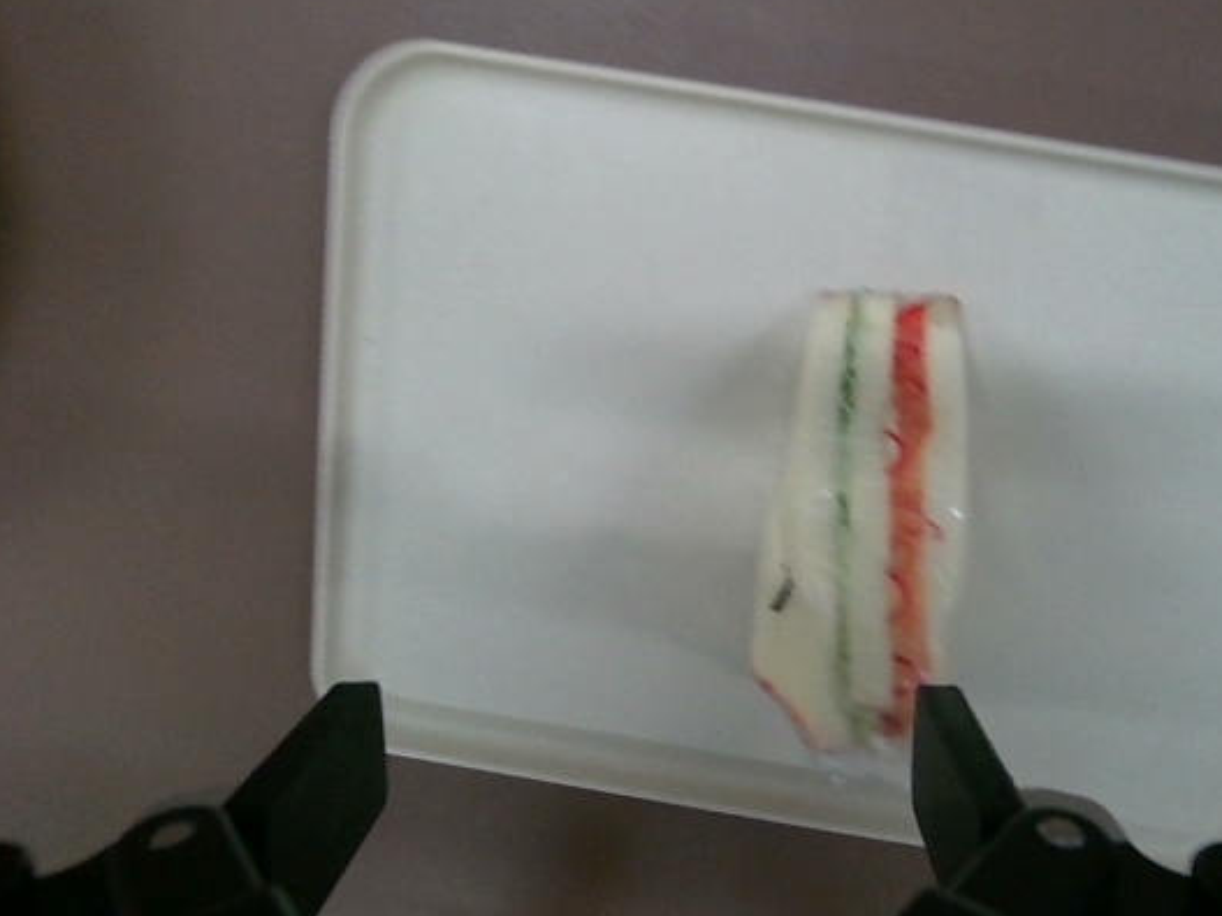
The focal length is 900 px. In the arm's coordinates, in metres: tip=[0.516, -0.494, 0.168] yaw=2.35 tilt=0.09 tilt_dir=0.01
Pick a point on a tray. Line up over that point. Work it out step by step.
Tray: pixel (555, 304)
Spot straight below the gripper: (715, 448)
Gap right in the picture ≈ -0.057 m
Gap up in the picture ≈ 0.052 m
Picture right, in the arm's axes = (cos(yaw), sin(yaw)) = (cos(2.35), sin(2.35)) = (-0.703, 0.711)
Picture up, in the arm's axes = (-sin(yaw), cos(yaw)) = (-0.711, -0.703)
Move = gap right × picture right + gap up × picture up = -0.057 × (-0.703, 0.711) + 0.052 × (-0.711, -0.703) = (0.003, -0.077) m
Goal = tip + move = (0.516, -0.494) + (0.003, -0.077) = (0.519, -0.571) m
Distance to move = √(0.003² + (-0.077)²) = 0.077 m
Lined up before the move (within 0.02 m)? 0.077 ≥ 0.02, so no
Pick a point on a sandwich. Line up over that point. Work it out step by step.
Sandwich: pixel (873, 513)
Spot straight below the gripper: (715, 448)
Gap right in the picture ≈ 0.049 m
Gap up in the picture ≈ 0.000 m
Picture right, in the arm's axes = (cos(yaw), sin(yaw)) = (cos(2.35), sin(2.35)) = (-0.703, 0.711)
Picture up, in the arm's axes = (-sin(yaw), cos(yaw)) = (-0.711, -0.703)
Move = gap right × picture right + gap up × picture up = 0.049 × (-0.703, 0.711) + 0.000 × (-0.711, -0.703) = (-0.034, 0.035) m
Goal = tip + move = (0.516, -0.494) + (-0.034, 0.035) = (0.482, -0.459) m
Distance to move = √((-0.034)² + 0.035²) = 0.049 m
Lined up before the move (within 0.02 m)? 0.049 ≥ 0.02, so no
